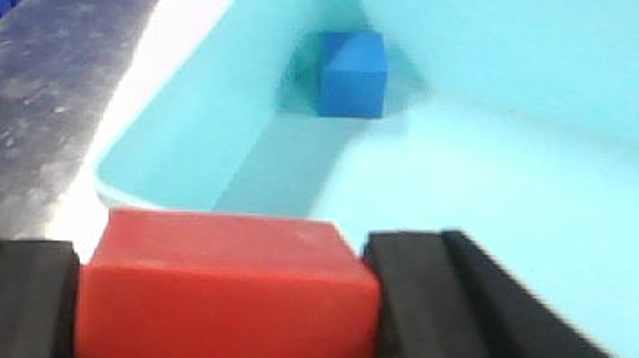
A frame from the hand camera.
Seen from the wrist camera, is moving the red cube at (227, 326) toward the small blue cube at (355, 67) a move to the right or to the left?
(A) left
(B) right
(B) right
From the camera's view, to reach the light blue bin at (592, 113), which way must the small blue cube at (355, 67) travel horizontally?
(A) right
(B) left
(A) right
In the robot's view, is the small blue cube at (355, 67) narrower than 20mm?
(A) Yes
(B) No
(B) No
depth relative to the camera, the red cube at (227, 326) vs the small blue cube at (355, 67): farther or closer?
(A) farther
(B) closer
(B) closer
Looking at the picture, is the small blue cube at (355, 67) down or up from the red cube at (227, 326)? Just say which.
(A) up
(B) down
(A) up
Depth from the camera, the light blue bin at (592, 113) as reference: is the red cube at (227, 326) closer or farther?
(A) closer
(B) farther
(A) closer
